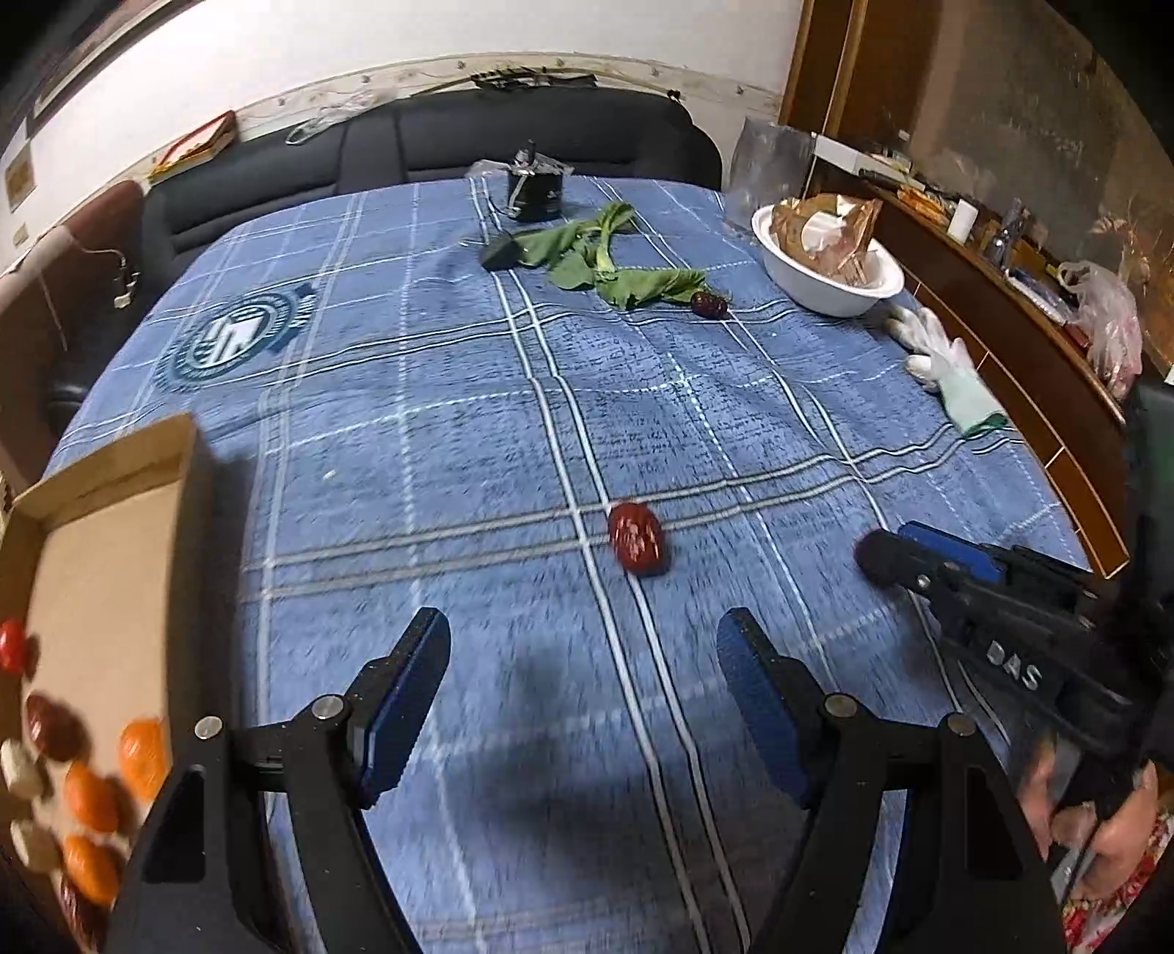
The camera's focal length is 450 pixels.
Does the wrinkled red date at (633, 528) measure more than 0.99 cm in width?
(a) Yes
(b) No
Answer:
a
Does the white bowl at (817, 293) have to move left or right to be centred horizontally in the picture?
(a) left
(b) right
Answer:
a
Where is the white bowl at (817, 293) relative to the wrinkled red date at (633, 528) in the image, left or right?
(a) left
(b) right
Answer:
b
Within the camera frame, is the wrinkled red date at (633, 528) situated up or down from the small dark fruit at (706, 306)?
(a) up
(b) down
Answer:
b
